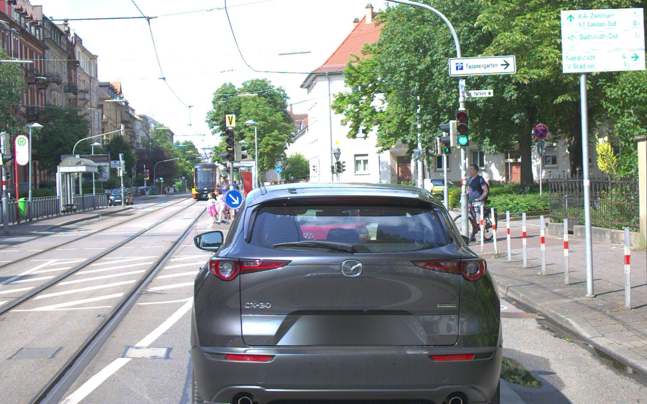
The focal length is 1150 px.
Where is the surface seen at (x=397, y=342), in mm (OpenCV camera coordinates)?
(415, 786, 6299)

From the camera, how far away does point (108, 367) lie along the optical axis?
9555 millimetres

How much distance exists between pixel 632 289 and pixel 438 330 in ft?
31.7

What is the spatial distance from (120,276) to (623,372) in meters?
10.7

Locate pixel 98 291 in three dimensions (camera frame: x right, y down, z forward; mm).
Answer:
(-3170, 1327, 16406)

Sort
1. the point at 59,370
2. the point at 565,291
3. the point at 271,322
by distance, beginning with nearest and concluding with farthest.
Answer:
the point at 271,322, the point at 59,370, the point at 565,291

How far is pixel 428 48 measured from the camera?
47.4 metres

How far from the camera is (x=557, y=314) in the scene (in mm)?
13470

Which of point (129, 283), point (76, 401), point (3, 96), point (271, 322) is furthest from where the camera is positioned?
point (3, 96)

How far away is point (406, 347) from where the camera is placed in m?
6.31

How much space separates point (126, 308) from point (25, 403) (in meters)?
6.02

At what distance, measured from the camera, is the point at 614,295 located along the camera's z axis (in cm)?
1445

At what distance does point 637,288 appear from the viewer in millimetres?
15078

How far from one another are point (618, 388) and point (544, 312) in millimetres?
5271

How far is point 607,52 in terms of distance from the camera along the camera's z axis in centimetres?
1401

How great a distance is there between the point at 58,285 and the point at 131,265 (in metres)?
3.79

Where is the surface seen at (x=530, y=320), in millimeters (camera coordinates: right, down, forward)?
(2432, 1414, 13414)

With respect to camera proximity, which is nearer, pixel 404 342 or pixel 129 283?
pixel 404 342

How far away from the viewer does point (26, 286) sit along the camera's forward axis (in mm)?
17636

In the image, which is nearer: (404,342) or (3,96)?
(404,342)

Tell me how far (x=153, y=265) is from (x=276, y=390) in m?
15.6

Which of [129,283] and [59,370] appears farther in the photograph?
[129,283]

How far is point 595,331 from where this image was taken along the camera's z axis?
12.0 m
